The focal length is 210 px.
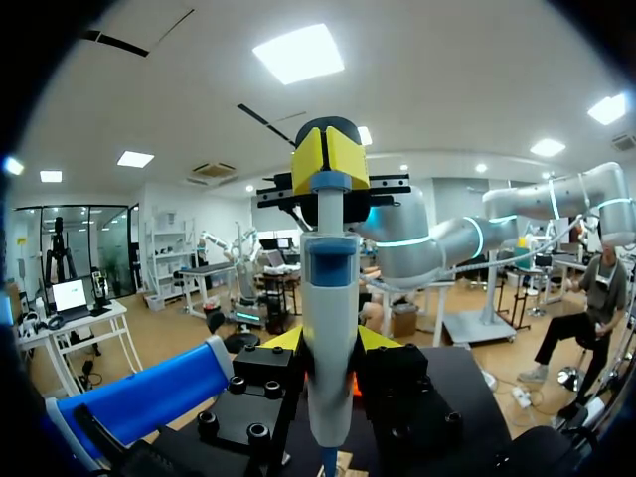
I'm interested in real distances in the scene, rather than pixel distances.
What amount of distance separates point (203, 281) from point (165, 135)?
216.4 centimetres

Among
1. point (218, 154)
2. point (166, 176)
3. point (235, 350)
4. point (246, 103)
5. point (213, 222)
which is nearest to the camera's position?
point (235, 350)

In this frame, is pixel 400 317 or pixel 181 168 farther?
pixel 181 168

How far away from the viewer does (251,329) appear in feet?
8.10

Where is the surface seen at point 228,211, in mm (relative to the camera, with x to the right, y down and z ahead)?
(-2848, -1076, 5478)

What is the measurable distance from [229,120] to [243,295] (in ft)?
7.61

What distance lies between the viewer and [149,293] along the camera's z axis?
3.22m

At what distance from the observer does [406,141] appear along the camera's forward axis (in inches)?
116.14

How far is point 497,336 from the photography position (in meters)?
1.50

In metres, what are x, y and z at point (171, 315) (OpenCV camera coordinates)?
(-2.630, 1.119, 2.700)

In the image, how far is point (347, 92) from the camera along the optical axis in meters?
1.75

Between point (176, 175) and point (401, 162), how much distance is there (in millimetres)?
4564

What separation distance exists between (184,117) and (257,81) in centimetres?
100.5

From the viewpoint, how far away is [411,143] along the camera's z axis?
3009mm

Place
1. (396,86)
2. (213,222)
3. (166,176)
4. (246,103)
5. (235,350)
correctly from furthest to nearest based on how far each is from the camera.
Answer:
(213,222), (166,176), (246,103), (396,86), (235,350)

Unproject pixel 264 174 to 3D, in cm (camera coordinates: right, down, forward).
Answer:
(-133.0, -156.7, 411.0)

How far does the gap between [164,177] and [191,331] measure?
10.302 ft

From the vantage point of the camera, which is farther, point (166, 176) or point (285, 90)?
point (166, 176)

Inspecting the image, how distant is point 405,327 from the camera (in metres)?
2.15

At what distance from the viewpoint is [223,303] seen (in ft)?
10.12

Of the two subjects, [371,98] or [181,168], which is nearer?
[371,98]

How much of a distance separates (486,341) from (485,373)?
1.02 m

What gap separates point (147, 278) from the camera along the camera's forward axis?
10.624ft
